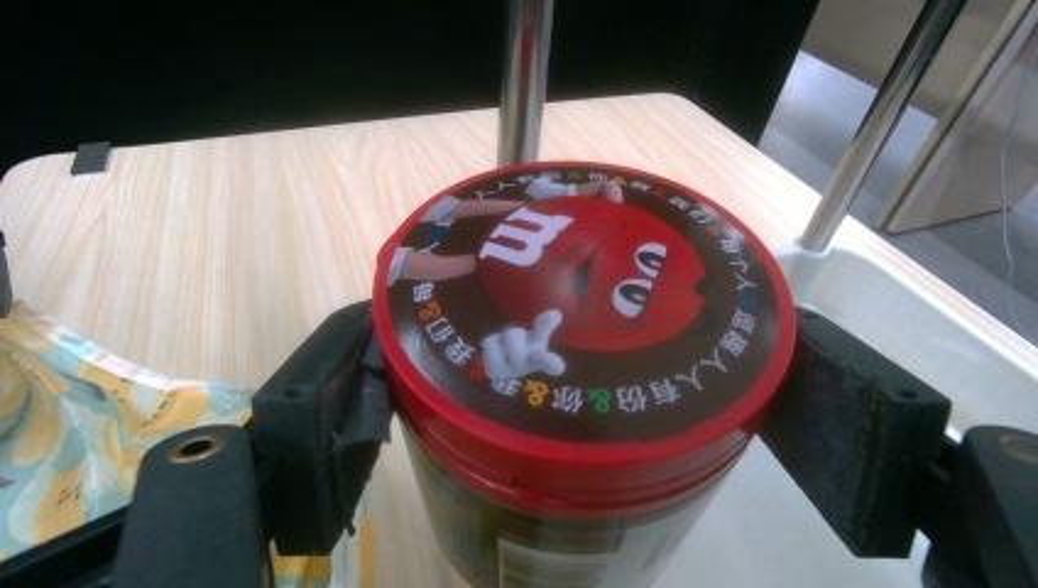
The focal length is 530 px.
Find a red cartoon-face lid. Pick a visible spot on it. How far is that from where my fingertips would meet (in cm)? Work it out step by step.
Where the fingertips would meet: pixel (560, 325), depth ≈ 11.2 cm
Red cartoon-face lid: pixel (576, 305), depth ≈ 7.7 cm
Forward = object depth - fingertip depth = 7.7 - 11.2 = -3.5 cm
Right of the fingertips ≈ 0.0 cm
Down from the fingertips ≈ -0.5 cm
Straight-line distance = sqrt(forward^2 + right^2 + down^2) = sqrt((-3.5)^2 + 0.0^2 + (-0.5)^2) = 3.5 cm
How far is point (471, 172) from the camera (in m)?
0.423
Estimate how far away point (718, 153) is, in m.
0.475
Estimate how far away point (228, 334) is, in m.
0.289
